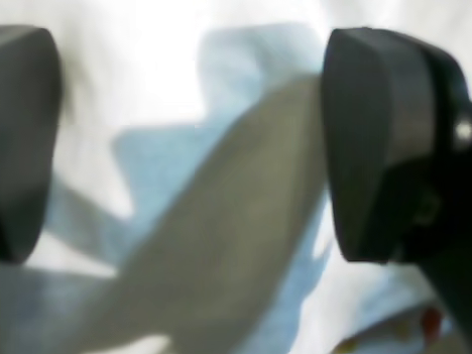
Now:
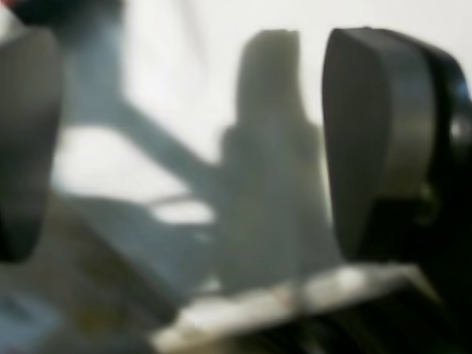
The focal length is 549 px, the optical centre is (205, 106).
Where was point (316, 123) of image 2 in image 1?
[267, 254]
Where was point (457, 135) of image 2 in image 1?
on the gripper
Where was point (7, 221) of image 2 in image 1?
on the gripper
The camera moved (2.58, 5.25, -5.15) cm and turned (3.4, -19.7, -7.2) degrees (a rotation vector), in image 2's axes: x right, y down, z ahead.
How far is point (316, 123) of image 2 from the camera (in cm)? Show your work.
In image 1: (267, 254)
Lens distortion: small
With the camera's turn undone = (267, 254) rotated by (-3.4, 19.7, 7.2) degrees = (452, 327)
Shift in y = 327 - 123 = 204 px
Pixels from centre = 327 - 106 = 221 px
Depth = (focal length * move down - pixels from centre * move ahead) / shift = (549 * 5.25 - 221 * (-5.15)) / 204 = (2882.25 - (-1138.15)) / 204 = 4020.4 / 204 = 19.7 cm
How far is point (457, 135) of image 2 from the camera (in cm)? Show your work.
In image 1: it moves with the camera, so can't triangulate
Depth ≈ 7.7 cm
